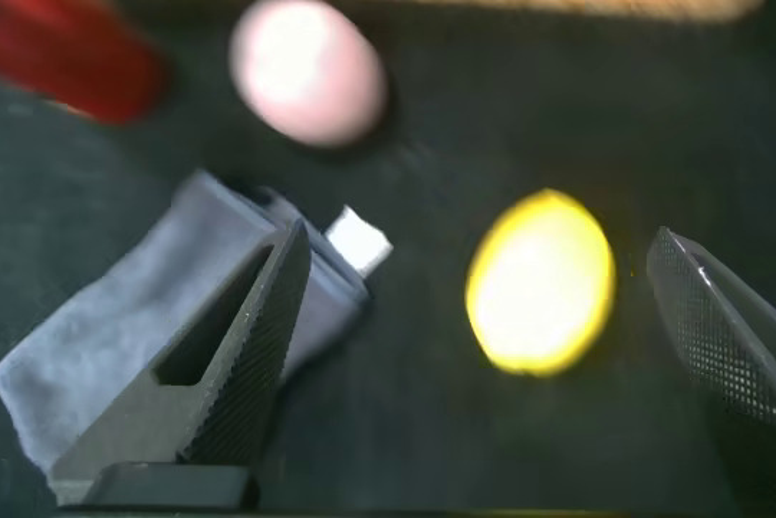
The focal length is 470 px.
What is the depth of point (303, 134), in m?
0.231
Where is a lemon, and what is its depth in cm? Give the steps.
Pixel: (541, 281)
Endpoints: (491, 362), (590, 213)
Size in the image = √((590 - 491)² + (362 - 213)²) = 179 px
True size ≈ 8.1 cm
Distance = focal length × true size / size in the image = 470 × 8.1 / 179 = 21.3 cm
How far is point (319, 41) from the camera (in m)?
0.210
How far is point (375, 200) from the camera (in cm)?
25.0
